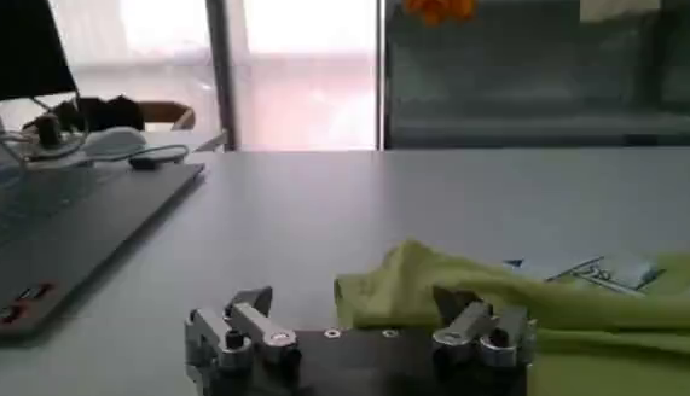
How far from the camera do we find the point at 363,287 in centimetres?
26.6

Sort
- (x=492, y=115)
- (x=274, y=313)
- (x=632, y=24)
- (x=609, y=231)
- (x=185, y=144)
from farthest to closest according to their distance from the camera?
(x=632, y=24)
(x=492, y=115)
(x=185, y=144)
(x=609, y=231)
(x=274, y=313)

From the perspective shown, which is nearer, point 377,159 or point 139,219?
point 139,219

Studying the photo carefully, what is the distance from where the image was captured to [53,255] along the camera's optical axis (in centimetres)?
30.5

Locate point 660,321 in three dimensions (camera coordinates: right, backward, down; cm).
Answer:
(18.1, -23.4, 7.1)

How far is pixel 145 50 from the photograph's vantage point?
176.5 cm

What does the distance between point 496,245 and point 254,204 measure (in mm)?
252

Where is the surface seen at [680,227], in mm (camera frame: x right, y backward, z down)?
(300, -366, 27)

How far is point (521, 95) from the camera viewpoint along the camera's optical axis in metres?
1.49

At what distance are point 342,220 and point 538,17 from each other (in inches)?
53.60

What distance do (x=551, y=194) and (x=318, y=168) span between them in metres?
0.29

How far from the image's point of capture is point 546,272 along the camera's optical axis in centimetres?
29.8

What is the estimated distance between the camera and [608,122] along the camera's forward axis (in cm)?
116.9

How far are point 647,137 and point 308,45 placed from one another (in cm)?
131.5

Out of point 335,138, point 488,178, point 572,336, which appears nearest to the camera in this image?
point 572,336

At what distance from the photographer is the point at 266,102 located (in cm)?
179.0

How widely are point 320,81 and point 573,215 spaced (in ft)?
4.81

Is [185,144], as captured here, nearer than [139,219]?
No

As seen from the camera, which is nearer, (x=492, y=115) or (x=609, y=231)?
(x=609, y=231)

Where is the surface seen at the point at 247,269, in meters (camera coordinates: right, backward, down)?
(-0.077, -0.310, 0.056)

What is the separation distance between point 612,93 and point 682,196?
1.25 meters

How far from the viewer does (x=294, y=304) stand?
0.27m

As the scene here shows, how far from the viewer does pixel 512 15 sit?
1394 mm
